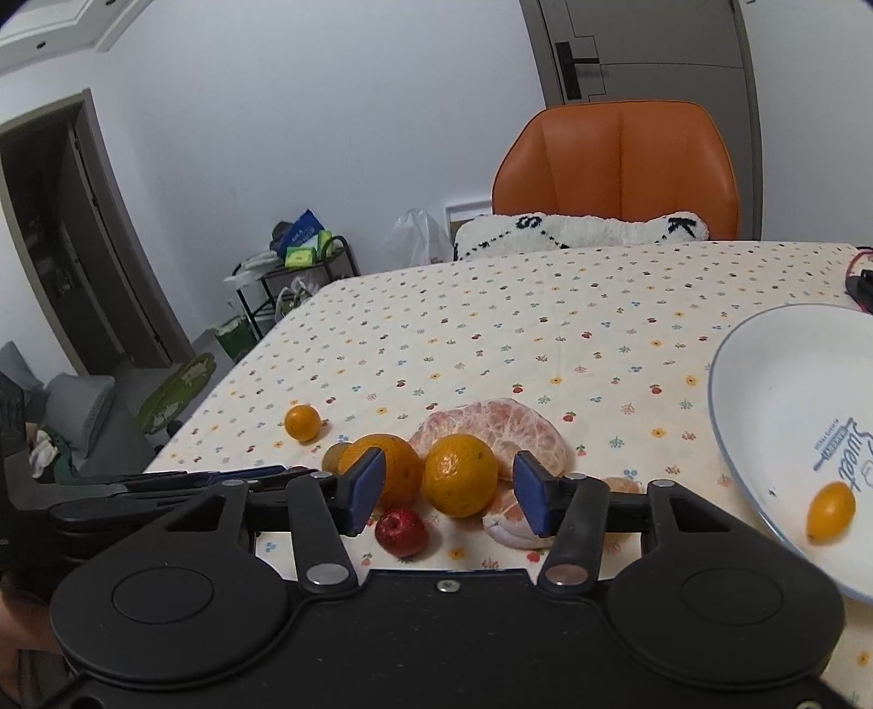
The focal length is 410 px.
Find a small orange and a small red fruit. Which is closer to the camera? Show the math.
Small orange: pixel (302, 421), depth: about 26.5 cm
Small red fruit: pixel (401, 532), depth: about 17.6 cm
Depths: 17.6 < 26.5
Closer to the camera: small red fruit
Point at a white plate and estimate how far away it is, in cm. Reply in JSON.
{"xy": [775, 382], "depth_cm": 18.4}
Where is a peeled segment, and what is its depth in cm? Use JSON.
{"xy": [510, 518], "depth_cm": 16.7}
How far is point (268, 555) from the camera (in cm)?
19.5
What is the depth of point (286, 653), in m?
0.039
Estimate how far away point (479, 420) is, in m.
0.224
